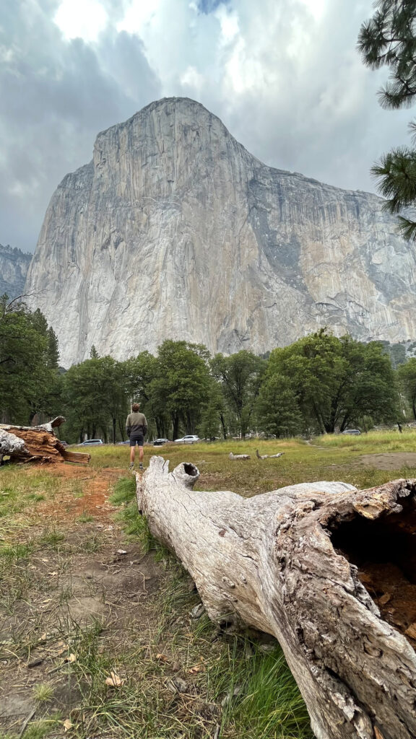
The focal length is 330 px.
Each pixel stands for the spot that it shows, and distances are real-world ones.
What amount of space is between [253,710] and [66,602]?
1.76 meters

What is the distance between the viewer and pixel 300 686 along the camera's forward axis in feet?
5.32

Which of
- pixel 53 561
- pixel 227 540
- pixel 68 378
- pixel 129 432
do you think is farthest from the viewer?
pixel 68 378

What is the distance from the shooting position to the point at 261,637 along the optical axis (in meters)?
2.31

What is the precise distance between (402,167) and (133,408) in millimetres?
10142

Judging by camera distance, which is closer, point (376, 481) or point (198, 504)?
point (198, 504)

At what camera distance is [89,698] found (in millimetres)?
1815

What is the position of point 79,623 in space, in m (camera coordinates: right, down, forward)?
(-0.97, 1.92, 2.53)

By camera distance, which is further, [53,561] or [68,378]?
[68,378]

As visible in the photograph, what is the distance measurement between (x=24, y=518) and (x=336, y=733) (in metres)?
4.88

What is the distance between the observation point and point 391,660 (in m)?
1.29

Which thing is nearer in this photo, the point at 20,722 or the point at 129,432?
the point at 20,722

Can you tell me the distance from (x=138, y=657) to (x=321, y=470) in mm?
10481

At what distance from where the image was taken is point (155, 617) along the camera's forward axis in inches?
106

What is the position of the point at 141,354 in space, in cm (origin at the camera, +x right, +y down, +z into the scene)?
(-1020, -229, 5169)

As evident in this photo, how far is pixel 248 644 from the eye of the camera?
2.28 metres

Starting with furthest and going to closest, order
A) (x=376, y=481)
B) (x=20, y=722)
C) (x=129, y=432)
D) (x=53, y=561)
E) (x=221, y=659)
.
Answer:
1. (x=129, y=432)
2. (x=376, y=481)
3. (x=53, y=561)
4. (x=221, y=659)
5. (x=20, y=722)

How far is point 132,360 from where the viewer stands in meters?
51.9

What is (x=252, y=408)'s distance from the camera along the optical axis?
45.1 metres

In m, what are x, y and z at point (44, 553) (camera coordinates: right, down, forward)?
(-1.82, 2.05, 3.71)

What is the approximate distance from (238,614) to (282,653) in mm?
400

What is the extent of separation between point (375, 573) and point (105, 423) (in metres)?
46.7

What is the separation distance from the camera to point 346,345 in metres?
46.9
